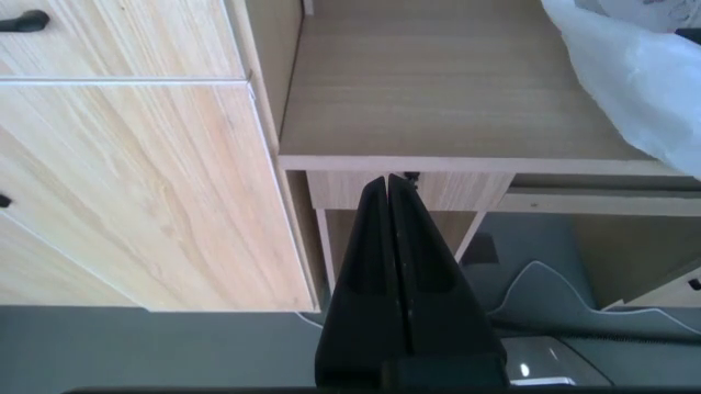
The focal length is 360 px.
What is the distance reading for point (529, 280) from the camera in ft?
3.64

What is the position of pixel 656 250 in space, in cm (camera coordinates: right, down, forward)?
(74.6, 13.1, 86.8)

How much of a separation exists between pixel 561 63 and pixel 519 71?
8.3 centimetres

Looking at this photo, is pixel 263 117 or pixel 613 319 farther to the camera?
pixel 613 319

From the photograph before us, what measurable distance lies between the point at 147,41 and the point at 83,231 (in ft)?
1.48

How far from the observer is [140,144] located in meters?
0.44

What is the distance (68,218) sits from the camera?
587 millimetres

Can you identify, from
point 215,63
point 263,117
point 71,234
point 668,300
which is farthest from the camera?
point 668,300

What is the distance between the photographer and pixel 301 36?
1.926 ft

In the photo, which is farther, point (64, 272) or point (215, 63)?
point (64, 272)

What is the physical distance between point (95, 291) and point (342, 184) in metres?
0.76

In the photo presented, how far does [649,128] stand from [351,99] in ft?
1.19

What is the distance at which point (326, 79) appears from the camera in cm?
53.1

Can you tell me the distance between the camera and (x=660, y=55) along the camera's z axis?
1.307 ft

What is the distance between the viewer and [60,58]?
1.145 feet

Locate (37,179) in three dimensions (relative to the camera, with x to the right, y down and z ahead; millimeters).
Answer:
(-450, -25, 506)

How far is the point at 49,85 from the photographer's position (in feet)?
1.23

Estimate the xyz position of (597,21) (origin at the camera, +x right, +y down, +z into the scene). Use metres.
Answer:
(0.323, -0.230, 0.470)

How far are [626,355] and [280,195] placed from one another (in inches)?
42.96

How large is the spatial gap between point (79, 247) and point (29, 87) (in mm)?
403

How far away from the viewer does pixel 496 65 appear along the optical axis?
0.56 meters

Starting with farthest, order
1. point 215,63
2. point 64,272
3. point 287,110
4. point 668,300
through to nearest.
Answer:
point 668,300 → point 64,272 → point 287,110 → point 215,63
